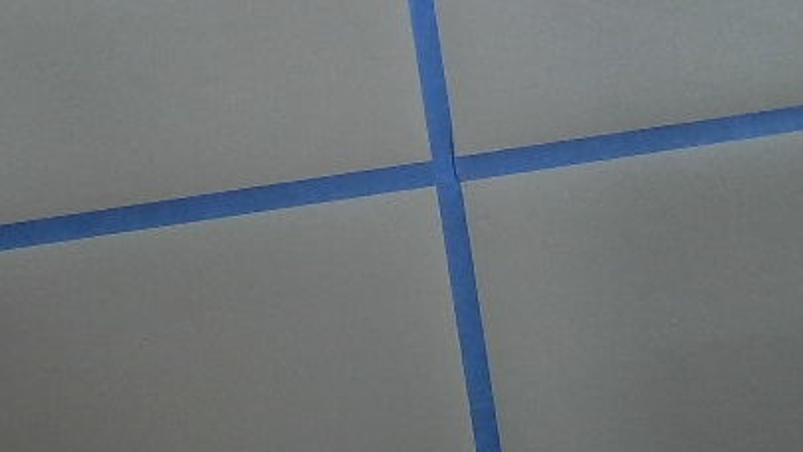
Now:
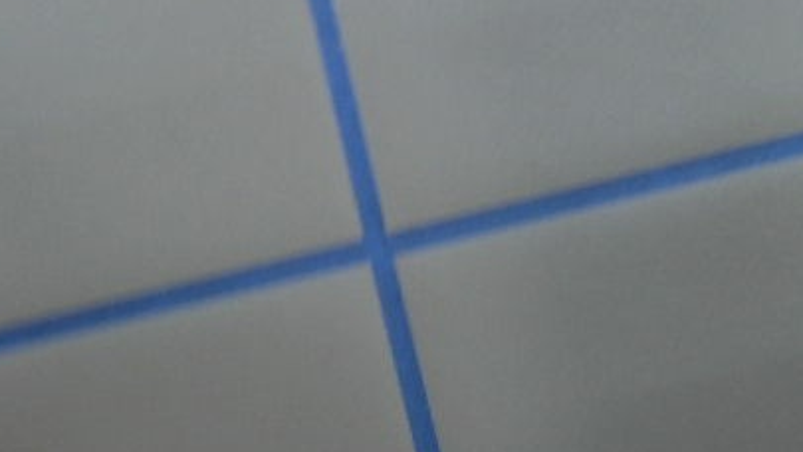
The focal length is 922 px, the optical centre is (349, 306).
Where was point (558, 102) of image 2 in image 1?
[644, 35]
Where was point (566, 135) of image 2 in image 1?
[649, 71]
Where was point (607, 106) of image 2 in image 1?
[694, 44]
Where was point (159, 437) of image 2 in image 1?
[206, 348]
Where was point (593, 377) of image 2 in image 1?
[653, 323]
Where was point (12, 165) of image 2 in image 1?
[72, 54]
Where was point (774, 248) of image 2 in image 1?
out of view
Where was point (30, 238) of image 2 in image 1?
[86, 132]
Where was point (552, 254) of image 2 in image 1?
[623, 194]
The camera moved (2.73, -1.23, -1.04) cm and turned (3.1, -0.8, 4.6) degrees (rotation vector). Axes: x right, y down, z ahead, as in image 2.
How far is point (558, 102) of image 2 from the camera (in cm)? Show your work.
Same point in image 1: (644, 35)
Lens distortion: small
Without the rotation = (644, 35) rotated by (-3.1, 0.8, -4.6) degrees = (633, 64)
Disparity in x = 633 - 558 = 75 px
Pixels from centre = 633 - 349 = 284 px
Depth = (focal length · move right - pixels from centre · move ahead) / disparity = (922 · 2.73 - 284 · (-1.04)) / 75 = (2517.06 - (-295.36)) / 75 = 2812.42 / 75 = 37.5 cm
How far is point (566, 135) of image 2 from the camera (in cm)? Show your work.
Same point in image 1: (649, 71)
Lens distortion: small
Without the rotation = (649, 71) rotated by (-3.1, 0.8, -4.6) degrees = (642, 99)
Disparity in x = 642 - 566 = 76 px
Pixels from centre = 642 - 349 = 293 px
Depth = (focal length · move right - pixels from centre · move ahead) / disparity = (922 · 2.73 - 293 · (-1.04)) / 76 = (2517.06 - (-304.72)) / 76 = 2821.78 / 76 = 37.1 cm
